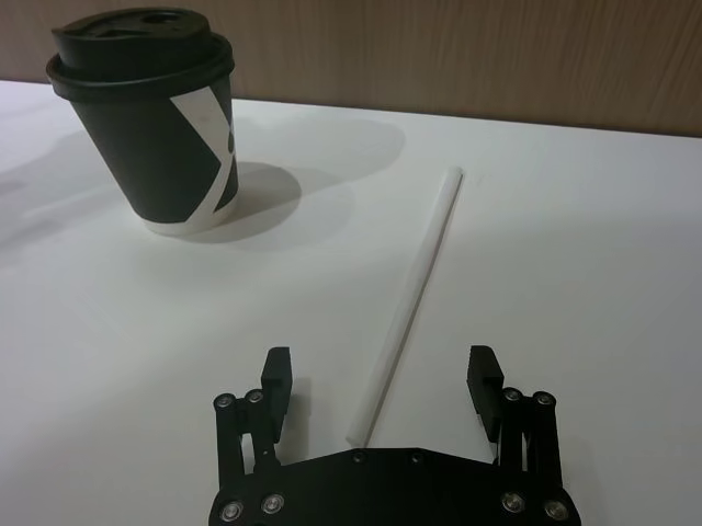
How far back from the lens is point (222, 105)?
about 22.3cm
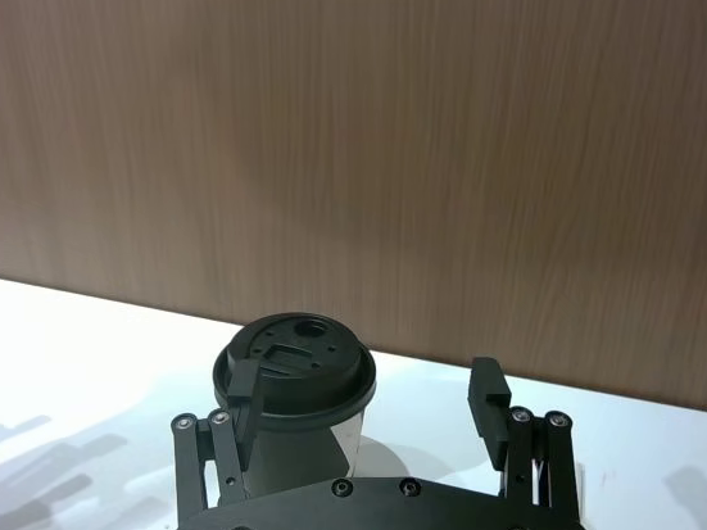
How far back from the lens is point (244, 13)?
about 39.4cm
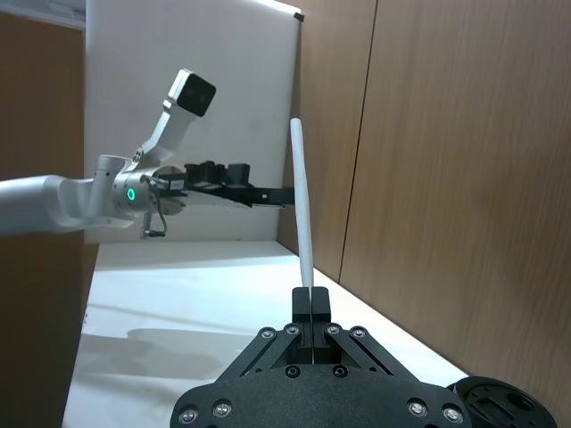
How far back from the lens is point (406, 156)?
about 62.2cm
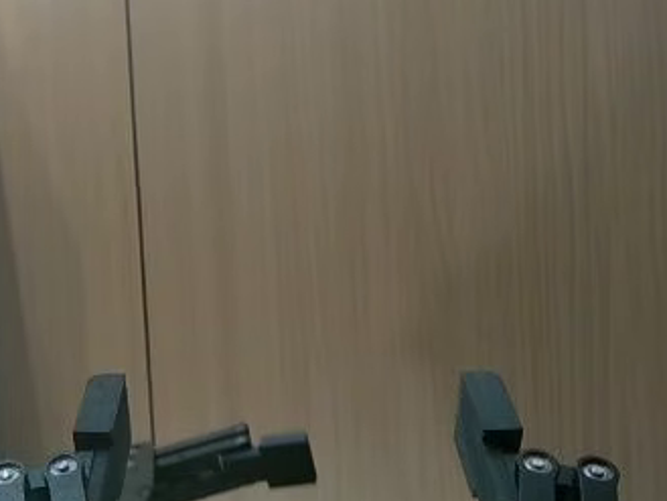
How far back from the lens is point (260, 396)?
about 64.6cm
